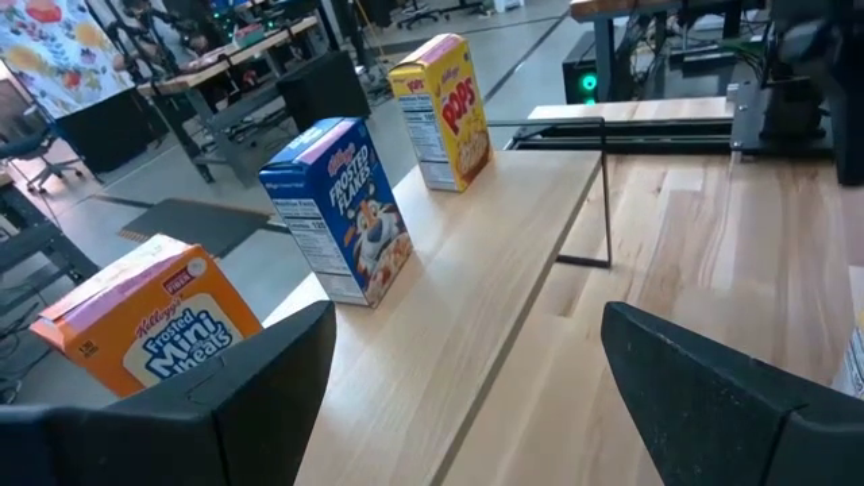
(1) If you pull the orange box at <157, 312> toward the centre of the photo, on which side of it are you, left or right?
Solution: Right.
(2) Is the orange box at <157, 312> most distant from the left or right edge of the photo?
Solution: Right.
